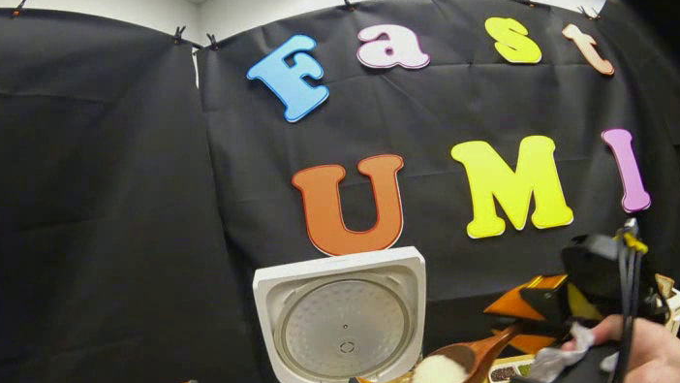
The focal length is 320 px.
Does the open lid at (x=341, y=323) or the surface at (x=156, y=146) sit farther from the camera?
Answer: The surface at (x=156, y=146)
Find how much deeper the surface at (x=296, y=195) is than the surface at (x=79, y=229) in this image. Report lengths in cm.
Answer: 36.7cm
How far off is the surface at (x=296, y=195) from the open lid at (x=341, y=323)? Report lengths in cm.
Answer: 54.8cm
